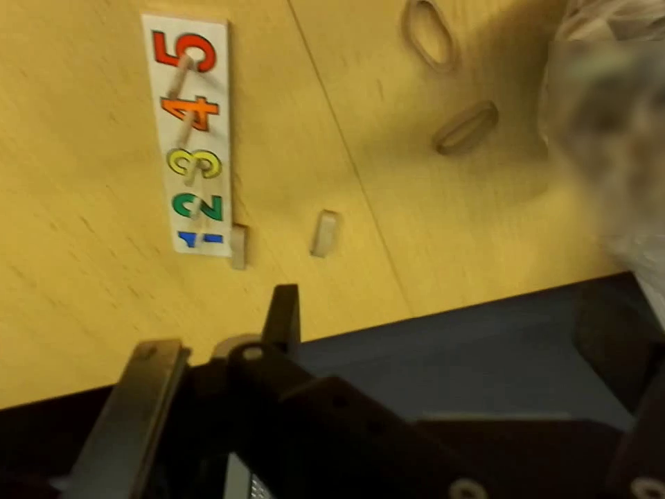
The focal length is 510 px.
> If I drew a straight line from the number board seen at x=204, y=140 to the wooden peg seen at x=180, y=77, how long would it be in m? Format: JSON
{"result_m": 0.051}
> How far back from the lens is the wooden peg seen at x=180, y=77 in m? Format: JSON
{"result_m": 0.353}
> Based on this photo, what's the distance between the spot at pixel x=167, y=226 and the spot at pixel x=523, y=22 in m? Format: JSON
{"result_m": 0.333}
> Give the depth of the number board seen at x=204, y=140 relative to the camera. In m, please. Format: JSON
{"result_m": 0.389}
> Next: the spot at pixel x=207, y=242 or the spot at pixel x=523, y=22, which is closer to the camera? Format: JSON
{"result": "spot at pixel x=523, y=22"}
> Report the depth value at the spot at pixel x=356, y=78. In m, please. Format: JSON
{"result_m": 0.365}
